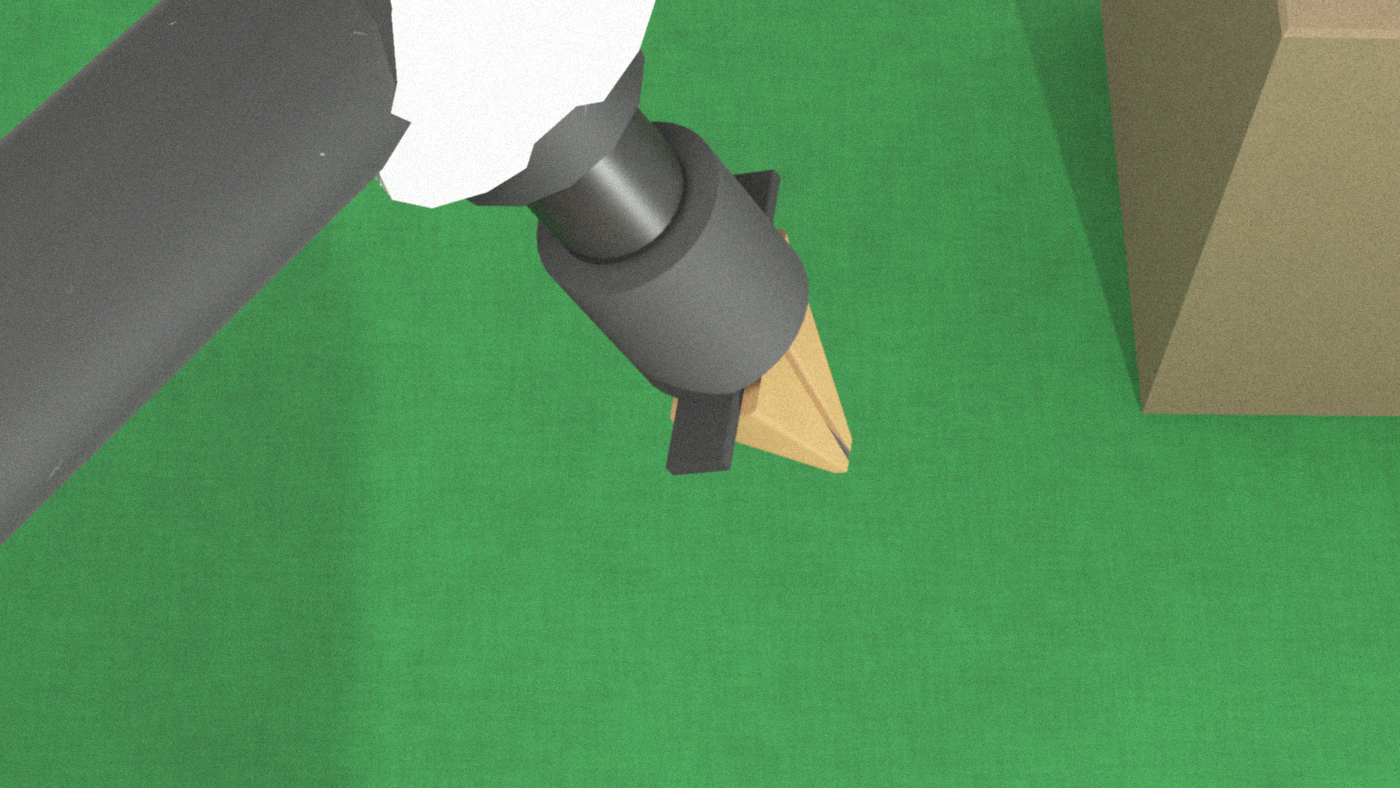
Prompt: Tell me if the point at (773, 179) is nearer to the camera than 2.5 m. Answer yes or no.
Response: yes

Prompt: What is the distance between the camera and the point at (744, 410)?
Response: about 1.02 m

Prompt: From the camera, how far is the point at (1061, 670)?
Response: about 2.34 m

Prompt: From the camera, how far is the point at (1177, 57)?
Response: about 2.34 m

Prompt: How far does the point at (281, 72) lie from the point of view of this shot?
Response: about 0.82 m

